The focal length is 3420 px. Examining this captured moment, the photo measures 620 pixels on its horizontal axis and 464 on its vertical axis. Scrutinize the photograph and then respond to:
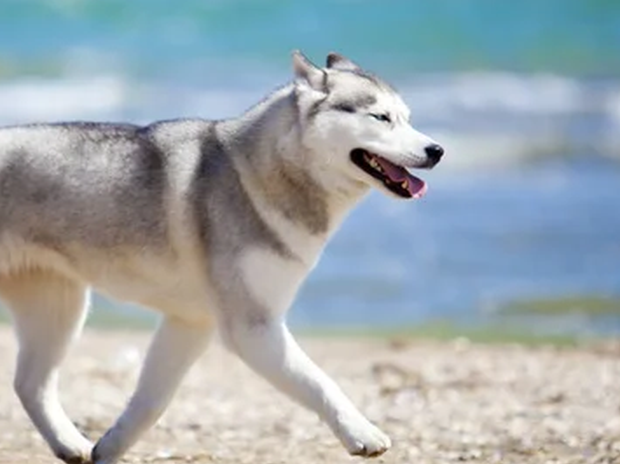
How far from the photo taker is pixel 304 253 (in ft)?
45.3

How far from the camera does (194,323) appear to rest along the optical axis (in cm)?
1451

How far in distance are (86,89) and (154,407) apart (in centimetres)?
3449

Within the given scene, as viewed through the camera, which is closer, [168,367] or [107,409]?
[168,367]

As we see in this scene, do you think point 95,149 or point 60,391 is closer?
point 95,149

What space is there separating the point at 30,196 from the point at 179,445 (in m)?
2.45

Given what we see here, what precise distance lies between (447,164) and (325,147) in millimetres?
22690

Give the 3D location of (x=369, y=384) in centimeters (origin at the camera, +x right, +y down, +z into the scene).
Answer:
(33, 84, 1889)

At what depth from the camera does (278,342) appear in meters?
13.4

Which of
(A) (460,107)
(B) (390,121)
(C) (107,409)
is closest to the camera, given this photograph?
(B) (390,121)

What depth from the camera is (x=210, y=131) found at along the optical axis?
1443 centimetres

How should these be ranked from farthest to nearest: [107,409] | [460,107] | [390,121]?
[460,107] → [107,409] → [390,121]

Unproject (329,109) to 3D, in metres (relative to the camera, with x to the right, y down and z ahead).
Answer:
(0.08, -0.49, 13.75)

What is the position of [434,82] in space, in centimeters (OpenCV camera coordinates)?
(180, -217, 4970)

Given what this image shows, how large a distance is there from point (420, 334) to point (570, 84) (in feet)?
87.8

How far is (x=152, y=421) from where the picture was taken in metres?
14.5

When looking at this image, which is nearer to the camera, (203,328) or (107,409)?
(203,328)

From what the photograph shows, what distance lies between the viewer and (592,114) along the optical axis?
43.7m

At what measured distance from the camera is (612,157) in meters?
37.4

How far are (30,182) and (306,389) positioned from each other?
1610 millimetres

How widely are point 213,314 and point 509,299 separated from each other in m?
10.7

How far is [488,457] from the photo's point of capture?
15797mm

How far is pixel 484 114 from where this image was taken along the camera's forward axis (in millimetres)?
43991
